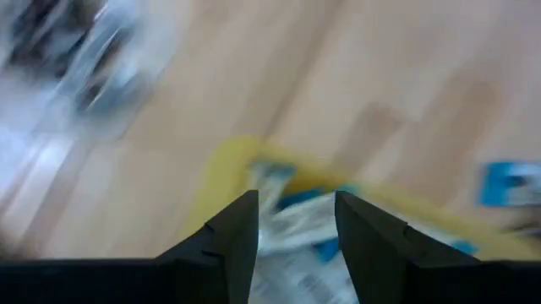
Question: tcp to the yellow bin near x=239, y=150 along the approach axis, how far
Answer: 122 mm

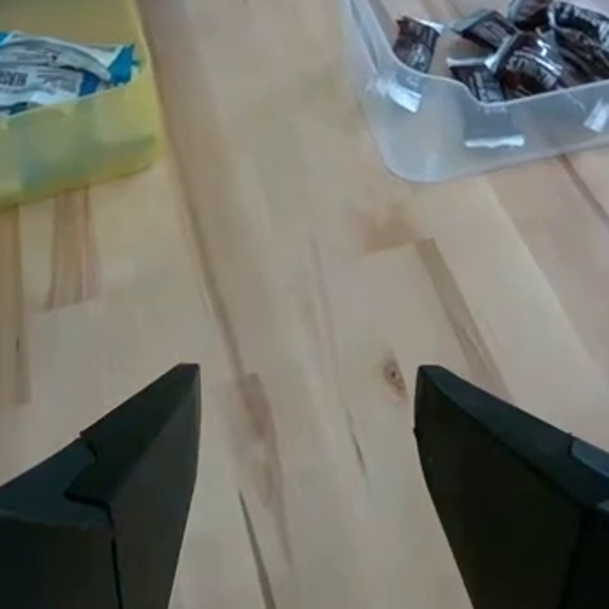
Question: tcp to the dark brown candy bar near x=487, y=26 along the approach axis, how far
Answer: 293 mm

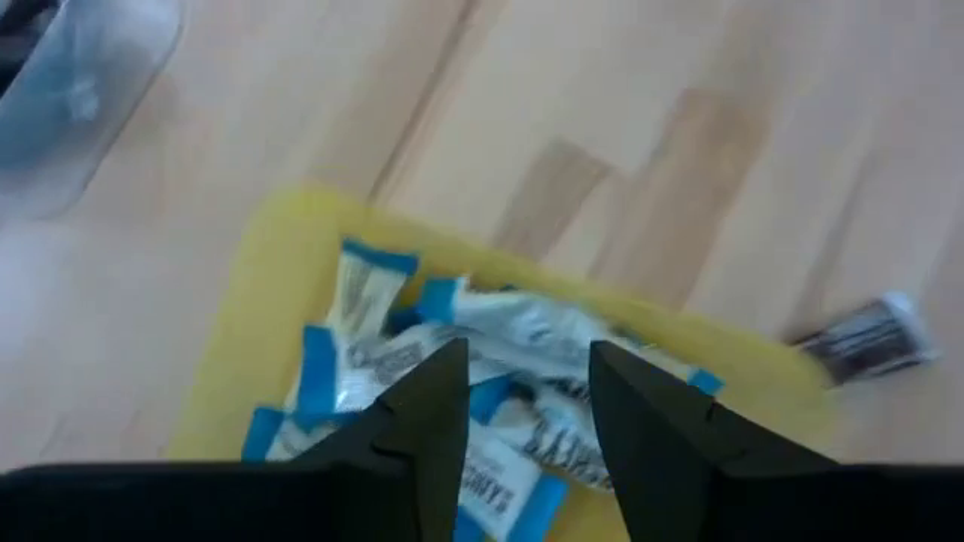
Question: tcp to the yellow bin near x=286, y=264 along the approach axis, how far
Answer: 107 mm

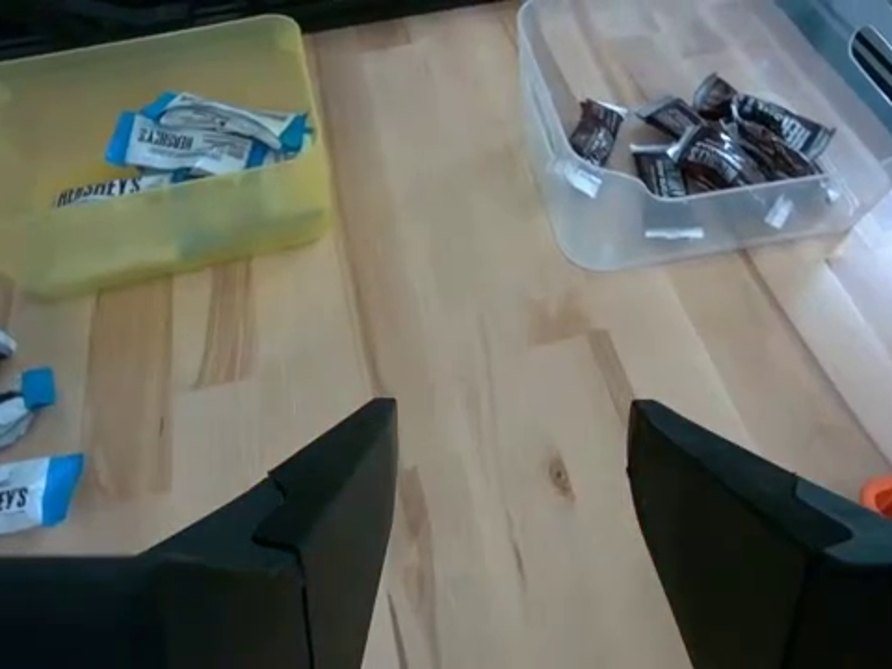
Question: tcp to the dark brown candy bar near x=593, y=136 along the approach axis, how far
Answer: 282 mm

